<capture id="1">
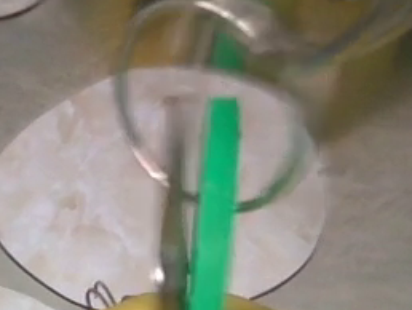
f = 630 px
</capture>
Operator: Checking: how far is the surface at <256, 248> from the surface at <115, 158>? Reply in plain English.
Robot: A straight line from the surface at <256, 248> to the surface at <115, 158> would be 4.5 inches long.
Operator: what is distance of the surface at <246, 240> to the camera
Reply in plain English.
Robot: The surface at <246, 240> lies at roughly 13.5 inches from the camera.
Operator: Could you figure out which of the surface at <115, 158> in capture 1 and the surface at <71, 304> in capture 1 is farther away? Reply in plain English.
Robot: From the camera's viewpoint, the farther of the surface at <115, 158> in capture 1 and the surface at <71, 304> in capture 1 is the surface at <115, 158> in capture 1.
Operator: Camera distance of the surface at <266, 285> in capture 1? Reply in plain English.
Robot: The camera depth at the surface at <266, 285> in capture 1 is 12.8 inches.
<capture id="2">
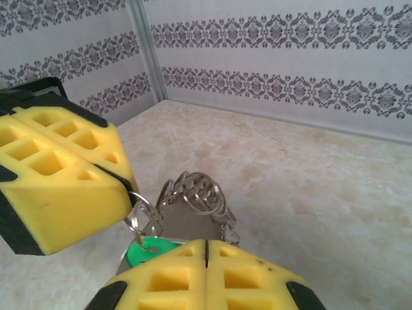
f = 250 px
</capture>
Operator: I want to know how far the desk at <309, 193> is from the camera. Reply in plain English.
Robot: Relative to the camera, the desk at <309, 193> sits at a depth of 17.0 inches.
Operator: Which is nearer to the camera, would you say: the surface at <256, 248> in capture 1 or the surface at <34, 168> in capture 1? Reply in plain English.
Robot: Of the surface at <256, 248> in capture 1 and the surface at <34, 168> in capture 1, the one in front from the camera's view is the surface at <256, 248> in capture 1.
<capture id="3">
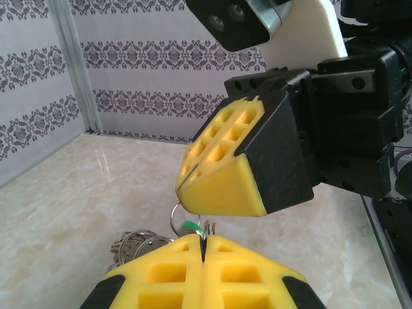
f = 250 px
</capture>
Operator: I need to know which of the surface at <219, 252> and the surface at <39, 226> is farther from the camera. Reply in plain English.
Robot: Between the surface at <219, 252> and the surface at <39, 226>, the more distant from the lens is the surface at <39, 226>.
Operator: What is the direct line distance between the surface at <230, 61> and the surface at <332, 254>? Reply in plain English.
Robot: The distance from the surface at <230, 61> to the surface at <332, 254> is 18.2 inches.
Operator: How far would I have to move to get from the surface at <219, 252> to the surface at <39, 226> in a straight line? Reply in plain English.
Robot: The segment joining the surface at <219, 252> and the surface at <39, 226> has a length of 18.2 inches.
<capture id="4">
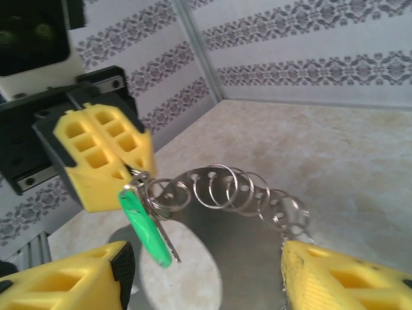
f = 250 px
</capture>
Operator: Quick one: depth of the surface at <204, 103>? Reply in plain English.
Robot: The range from the camera to the surface at <204, 103> is 37.5 inches.
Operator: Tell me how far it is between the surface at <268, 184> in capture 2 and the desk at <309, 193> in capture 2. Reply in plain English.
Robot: In the real scene, the surface at <268, 184> in capture 2 and the desk at <309, 193> in capture 2 are separated by 2.8 inches, point to point.
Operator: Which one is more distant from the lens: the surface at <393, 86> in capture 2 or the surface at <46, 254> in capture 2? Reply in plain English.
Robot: As for the surface at <393, 86> in capture 2 and the surface at <46, 254> in capture 2, the farther away is the surface at <393, 86> in capture 2.
